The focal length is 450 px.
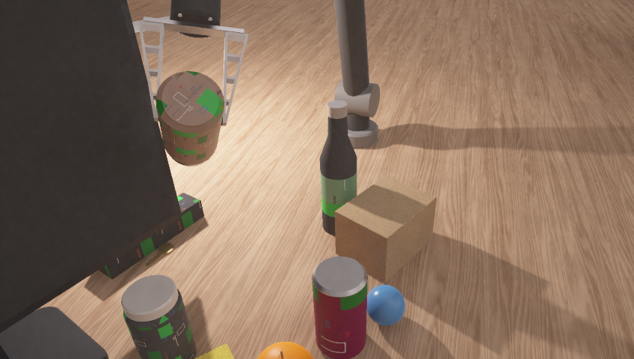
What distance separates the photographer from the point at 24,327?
2.050 ft

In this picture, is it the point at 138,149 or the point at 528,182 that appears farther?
the point at 528,182

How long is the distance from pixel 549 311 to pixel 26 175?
2.234 ft

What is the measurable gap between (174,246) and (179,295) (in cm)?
24.5

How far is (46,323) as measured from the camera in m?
0.630

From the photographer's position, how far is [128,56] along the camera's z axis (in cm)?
55.6

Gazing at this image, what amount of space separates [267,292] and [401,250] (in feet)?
0.690

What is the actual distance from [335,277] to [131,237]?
1.013 ft

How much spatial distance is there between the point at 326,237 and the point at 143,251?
30.5cm

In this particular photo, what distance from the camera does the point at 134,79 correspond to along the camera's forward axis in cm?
57.1

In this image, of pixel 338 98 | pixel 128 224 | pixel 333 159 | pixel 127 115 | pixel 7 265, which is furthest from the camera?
pixel 338 98

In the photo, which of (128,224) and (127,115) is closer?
(127,115)

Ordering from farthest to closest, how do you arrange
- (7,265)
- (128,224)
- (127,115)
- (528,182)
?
(528,182)
(128,224)
(127,115)
(7,265)

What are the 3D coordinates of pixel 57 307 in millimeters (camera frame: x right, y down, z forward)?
(-382, 189, 666)

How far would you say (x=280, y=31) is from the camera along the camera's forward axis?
190.8 centimetres

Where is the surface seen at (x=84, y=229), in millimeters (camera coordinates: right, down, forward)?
(-297, 65, 578)

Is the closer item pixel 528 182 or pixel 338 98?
pixel 528 182

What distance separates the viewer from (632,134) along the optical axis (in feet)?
3.385

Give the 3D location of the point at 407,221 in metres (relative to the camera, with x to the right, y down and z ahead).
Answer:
(0.133, 0.062, 0.663)

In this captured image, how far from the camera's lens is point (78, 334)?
611mm

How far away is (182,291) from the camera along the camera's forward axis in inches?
26.90

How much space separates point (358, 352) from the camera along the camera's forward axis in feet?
1.876

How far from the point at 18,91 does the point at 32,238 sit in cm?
17.1
